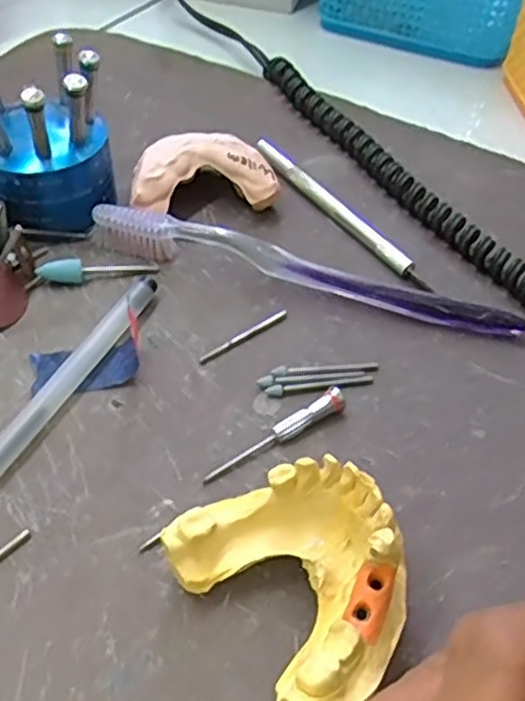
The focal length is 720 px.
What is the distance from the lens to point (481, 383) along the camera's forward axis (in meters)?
0.280

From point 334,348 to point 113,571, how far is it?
0.400ft

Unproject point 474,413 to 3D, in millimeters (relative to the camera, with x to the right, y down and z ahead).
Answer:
(80, 24, 270)

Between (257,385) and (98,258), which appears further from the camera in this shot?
(98,258)

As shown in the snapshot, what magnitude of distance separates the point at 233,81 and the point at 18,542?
0.306 meters

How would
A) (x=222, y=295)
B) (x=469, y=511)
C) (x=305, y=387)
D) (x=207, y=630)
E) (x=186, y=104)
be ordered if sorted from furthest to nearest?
(x=186, y=104) → (x=222, y=295) → (x=305, y=387) → (x=469, y=511) → (x=207, y=630)

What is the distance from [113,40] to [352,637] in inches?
15.78

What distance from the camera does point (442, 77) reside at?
1.527 feet

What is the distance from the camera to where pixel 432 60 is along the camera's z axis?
1.514ft

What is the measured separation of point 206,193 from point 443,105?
0.693 ft

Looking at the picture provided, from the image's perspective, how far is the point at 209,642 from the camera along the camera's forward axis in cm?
20.8

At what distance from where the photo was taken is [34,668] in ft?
0.659

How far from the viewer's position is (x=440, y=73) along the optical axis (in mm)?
464

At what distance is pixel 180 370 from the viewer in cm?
27.8

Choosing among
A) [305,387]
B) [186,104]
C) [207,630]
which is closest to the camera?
[207,630]

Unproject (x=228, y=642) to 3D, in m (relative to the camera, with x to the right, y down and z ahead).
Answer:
(-0.010, 0.086, 0.209)

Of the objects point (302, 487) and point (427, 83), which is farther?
point (427, 83)

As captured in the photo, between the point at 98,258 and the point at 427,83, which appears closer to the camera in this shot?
the point at 98,258

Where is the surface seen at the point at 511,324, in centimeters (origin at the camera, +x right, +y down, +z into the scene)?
(10.1, -1.0, 29.2)

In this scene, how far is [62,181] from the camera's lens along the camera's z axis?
31.0 centimetres

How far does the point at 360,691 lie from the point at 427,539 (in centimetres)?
6.6

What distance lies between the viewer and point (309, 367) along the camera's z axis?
0.920ft

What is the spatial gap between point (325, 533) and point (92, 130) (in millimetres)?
205
